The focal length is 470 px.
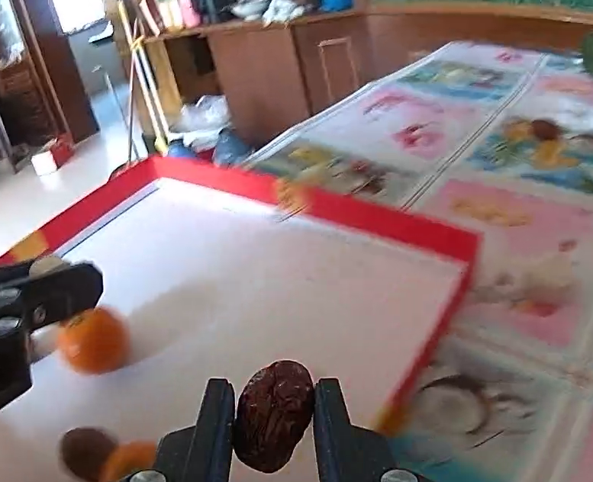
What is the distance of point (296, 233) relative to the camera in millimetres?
287

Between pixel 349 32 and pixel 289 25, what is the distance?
19.1cm

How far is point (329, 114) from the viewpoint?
0.45 m

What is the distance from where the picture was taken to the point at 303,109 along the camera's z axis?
5.077 feet

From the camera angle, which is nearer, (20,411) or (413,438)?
(413,438)

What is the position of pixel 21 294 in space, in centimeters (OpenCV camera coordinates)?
(-8.0, 1.5, 12.1)

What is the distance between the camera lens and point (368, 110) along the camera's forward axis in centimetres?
44.6

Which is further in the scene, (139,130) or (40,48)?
(40,48)

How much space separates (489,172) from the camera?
1.068 ft

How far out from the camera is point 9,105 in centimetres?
347.9

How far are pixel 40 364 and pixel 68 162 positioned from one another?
3.20 m

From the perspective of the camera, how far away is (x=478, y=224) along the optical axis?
0.906 ft

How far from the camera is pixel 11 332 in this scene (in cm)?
9.1

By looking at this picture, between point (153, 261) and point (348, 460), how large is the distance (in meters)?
0.23

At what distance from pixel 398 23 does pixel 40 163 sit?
2.64 meters

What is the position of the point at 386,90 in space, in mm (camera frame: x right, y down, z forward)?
(98, -163, 483)

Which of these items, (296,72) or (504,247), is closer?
(504,247)
